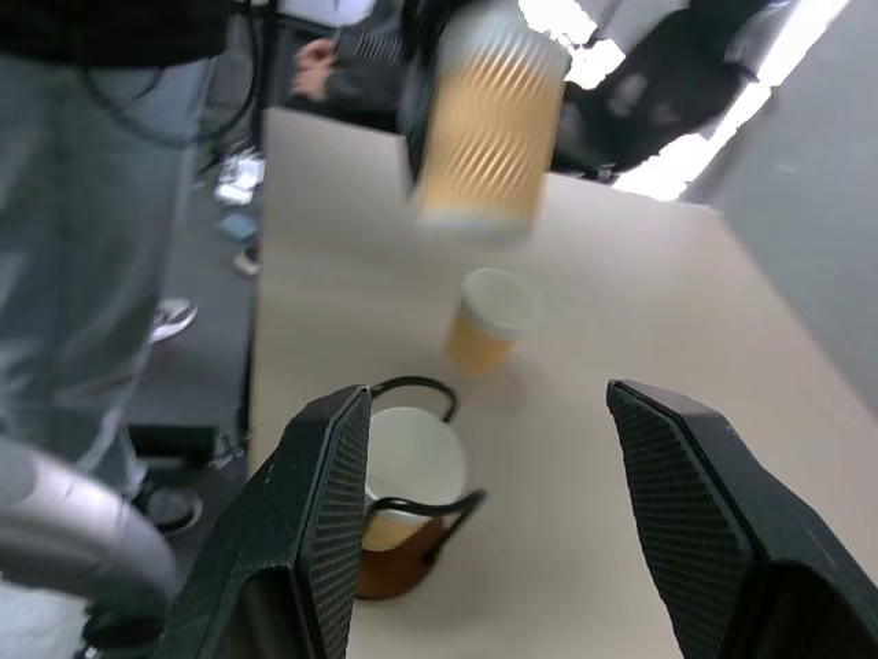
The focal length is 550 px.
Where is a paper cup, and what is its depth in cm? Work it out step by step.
Position in the image: (498, 309)
Edges: (480, 375), (508, 272)
Size in pixels = sqrt((508 - 480)^2 + (375 - 272)^2) = 107 px
Physical size ≈ 9.9 cm
Distance = focal length * physical size / size in pixels = 550 * 9.9 / 107 = 50.9 cm
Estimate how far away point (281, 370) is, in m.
0.458
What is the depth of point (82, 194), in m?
0.558
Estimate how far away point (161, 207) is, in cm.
62.2
